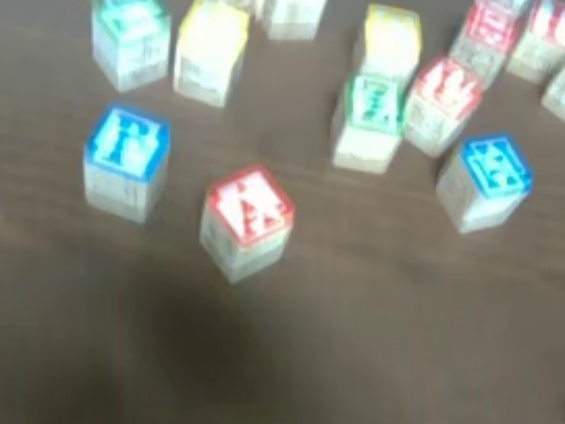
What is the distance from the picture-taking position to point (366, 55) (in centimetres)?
37.2

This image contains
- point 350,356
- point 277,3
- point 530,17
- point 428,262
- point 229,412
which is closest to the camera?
point 229,412

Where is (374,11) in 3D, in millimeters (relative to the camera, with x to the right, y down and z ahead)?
(57, -124, 432)

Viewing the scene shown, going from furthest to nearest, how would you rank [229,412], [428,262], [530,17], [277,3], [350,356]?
[530,17]
[277,3]
[428,262]
[350,356]
[229,412]

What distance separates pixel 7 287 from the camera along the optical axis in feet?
0.923

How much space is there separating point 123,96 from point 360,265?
0.492 feet

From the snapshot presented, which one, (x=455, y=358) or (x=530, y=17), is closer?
(x=455, y=358)

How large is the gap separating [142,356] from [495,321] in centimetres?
16.8

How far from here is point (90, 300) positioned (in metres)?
0.286

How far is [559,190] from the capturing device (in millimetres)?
383

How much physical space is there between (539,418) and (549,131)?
7.24 inches

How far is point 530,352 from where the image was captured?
12.50 inches

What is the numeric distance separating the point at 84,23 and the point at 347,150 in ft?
0.532

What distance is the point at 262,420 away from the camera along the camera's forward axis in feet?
0.891

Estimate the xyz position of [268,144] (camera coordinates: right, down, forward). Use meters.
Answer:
(-0.007, -0.035, 0.357)

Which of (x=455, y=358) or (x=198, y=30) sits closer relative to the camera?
(x=455, y=358)

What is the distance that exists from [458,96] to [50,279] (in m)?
0.225

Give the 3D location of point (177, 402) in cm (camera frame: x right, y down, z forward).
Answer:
(-4.3, 7.7, 26.9)

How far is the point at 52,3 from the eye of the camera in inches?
15.04

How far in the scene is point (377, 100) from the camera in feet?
1.140

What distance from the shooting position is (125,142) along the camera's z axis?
0.299 metres

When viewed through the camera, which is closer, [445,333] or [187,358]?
[187,358]

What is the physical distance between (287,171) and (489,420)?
0.154 meters
